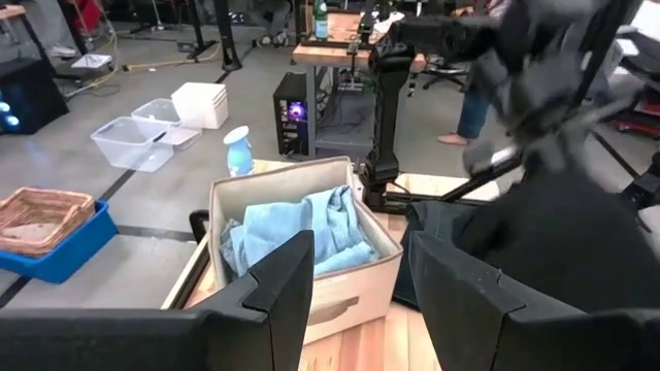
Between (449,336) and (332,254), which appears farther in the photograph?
(332,254)

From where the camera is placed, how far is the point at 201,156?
280.3 centimetres

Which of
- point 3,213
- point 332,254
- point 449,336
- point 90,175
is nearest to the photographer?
point 449,336

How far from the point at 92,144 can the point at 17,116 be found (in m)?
0.773

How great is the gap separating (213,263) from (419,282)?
0.508m

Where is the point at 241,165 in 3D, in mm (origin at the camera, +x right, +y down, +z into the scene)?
(-211, -55, 774)

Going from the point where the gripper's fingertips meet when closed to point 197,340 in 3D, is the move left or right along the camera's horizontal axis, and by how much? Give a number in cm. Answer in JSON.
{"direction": "left", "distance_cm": 2.4}

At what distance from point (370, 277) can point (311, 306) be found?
10.5 centimetres

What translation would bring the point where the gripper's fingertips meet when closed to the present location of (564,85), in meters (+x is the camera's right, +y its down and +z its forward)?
(0.225, -0.125, 0.225)

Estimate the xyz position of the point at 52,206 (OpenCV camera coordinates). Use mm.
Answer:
(-1691, 105, 1987)

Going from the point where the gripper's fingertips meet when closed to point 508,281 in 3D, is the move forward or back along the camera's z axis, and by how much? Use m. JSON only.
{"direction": "back", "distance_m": 0.041}

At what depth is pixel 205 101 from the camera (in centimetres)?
301.0

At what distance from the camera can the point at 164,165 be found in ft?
8.836

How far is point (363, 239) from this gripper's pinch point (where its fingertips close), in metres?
0.472

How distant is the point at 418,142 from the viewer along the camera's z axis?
301.2 cm

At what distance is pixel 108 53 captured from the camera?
15.738 feet

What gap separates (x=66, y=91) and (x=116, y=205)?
8.622 feet

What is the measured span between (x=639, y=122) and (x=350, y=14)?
2783 millimetres

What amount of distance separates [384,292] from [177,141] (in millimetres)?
2714

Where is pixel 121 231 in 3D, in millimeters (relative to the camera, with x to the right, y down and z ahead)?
(-1343, 268, 2100)

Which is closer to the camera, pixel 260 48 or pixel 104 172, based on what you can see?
pixel 104 172

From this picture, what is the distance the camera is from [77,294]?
5.684ft

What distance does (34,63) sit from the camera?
3.078 meters

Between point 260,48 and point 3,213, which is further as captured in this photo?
point 260,48

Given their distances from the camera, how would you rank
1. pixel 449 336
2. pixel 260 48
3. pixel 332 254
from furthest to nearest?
pixel 260 48
pixel 332 254
pixel 449 336

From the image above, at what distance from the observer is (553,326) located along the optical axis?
1.82 inches

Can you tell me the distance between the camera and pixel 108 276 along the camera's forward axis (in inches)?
71.74
